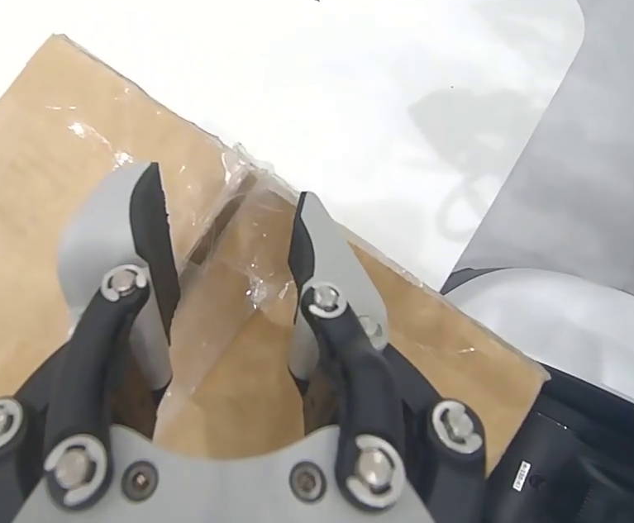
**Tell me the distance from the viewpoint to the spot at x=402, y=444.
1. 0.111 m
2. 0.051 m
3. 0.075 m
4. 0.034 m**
3. 0.075 m

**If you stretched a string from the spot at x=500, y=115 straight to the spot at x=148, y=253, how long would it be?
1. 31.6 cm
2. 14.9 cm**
1. 31.6 cm

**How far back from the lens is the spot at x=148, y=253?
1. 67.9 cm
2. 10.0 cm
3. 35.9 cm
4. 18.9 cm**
2. 10.0 cm

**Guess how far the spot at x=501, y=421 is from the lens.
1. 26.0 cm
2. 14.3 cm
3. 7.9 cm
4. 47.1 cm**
2. 14.3 cm

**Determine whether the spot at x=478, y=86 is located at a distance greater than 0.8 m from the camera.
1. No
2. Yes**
1. No

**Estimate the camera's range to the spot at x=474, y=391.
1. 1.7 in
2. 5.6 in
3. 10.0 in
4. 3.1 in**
2. 5.6 in

